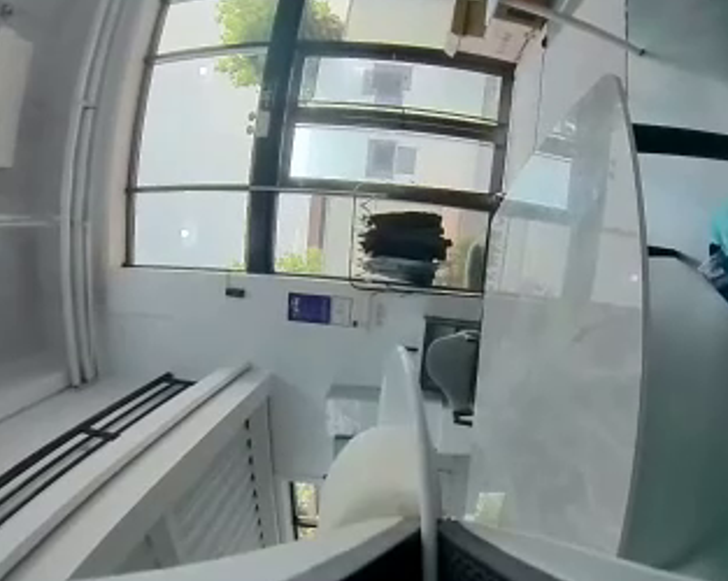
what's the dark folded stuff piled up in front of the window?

it looks like a stack of dark folded fabric, maybe clothes.

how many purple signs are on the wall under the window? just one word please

one

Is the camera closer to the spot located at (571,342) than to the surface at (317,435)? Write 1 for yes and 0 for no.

1

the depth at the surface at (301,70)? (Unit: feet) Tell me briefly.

Close to 12.3 ft.

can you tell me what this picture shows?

it's a tilted, wide-angle view of a bright room with white walls, a big dark-framed window, a pile of dark folded items by the glass and a large pale flat surface on the right.

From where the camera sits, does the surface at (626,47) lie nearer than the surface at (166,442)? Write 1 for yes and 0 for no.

1

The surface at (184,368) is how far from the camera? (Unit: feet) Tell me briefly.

Depth: 13.1 ft.

